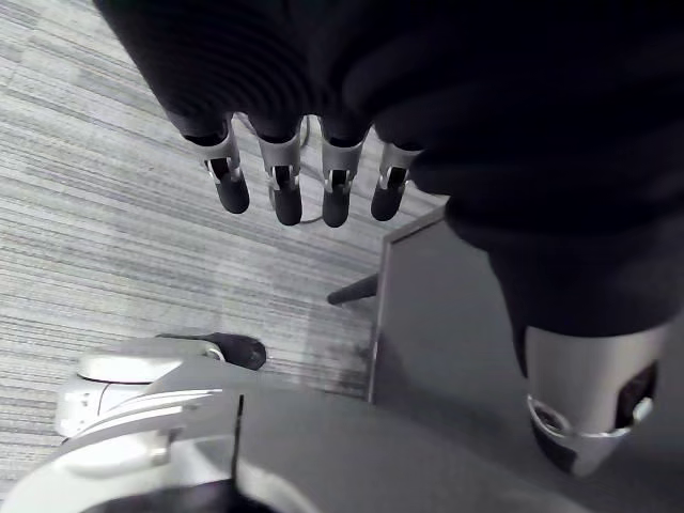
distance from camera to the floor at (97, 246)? 20.3 inches
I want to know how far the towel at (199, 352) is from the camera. I can't tell, because I don't see any towel.
